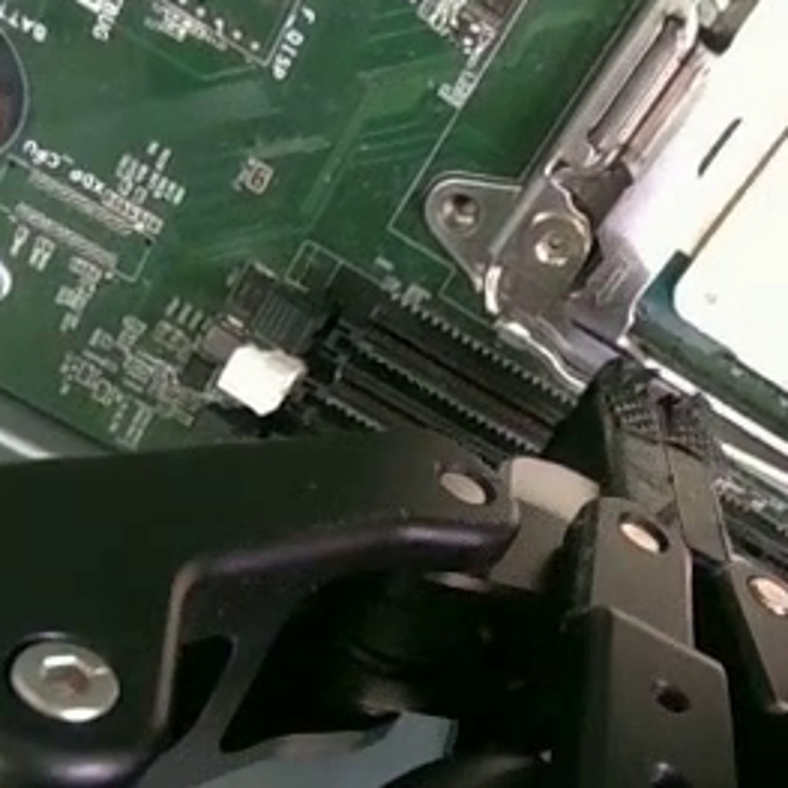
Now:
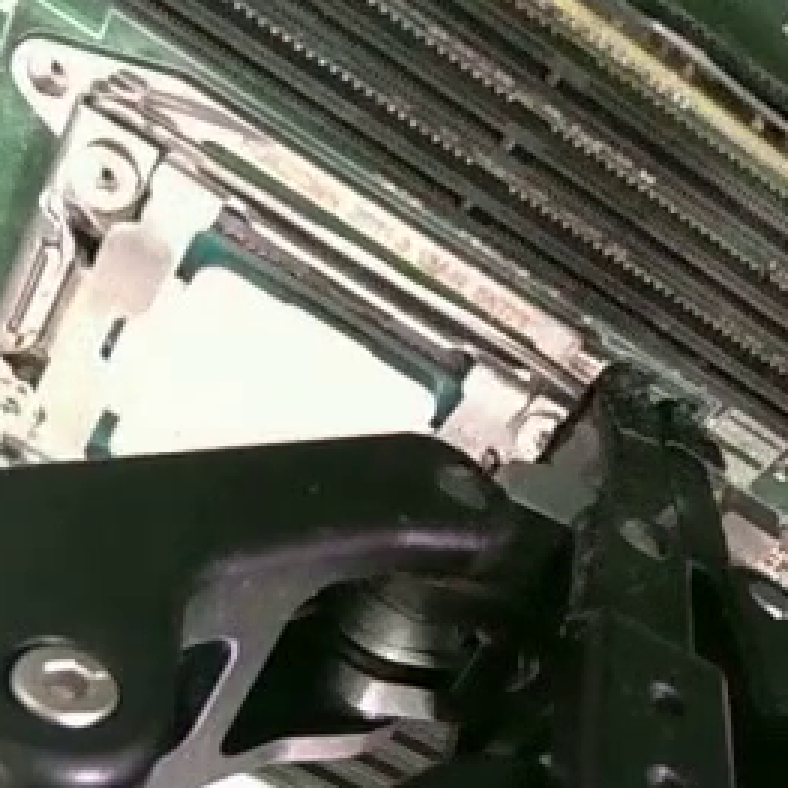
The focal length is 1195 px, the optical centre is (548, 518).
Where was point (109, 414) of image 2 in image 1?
[680, 255]
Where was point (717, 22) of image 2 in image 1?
out of view
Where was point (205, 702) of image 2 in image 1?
on the gripper
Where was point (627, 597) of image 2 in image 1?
on the gripper
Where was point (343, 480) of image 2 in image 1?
on the gripper
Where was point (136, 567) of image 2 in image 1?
on the gripper
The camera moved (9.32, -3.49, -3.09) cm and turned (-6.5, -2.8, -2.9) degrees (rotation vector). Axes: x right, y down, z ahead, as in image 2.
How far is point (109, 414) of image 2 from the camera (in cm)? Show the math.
Match in image 1: (680, 255)
Lens distortion: small
Without the rotation = (680, 255) rotated by (6.5, 2.8, 2.9) degrees = (762, 115)
Parallax in x = 762 - 109 = 653 px
Pixels from centre = 762 - 548 = 214 px
Depth = (focal length × move right - pixels from centre × move ahead) / parallax = (1195 × 9.32 - 214 × (-3.09)) / 653 = (11137.4 - (-661.26)) / 653 = 11798.66 / 653 = 18.1 cm
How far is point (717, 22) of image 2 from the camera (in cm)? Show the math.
Match in image 1: out of view, so can't triangulate
Estimated depth ≈ 13.9 cm
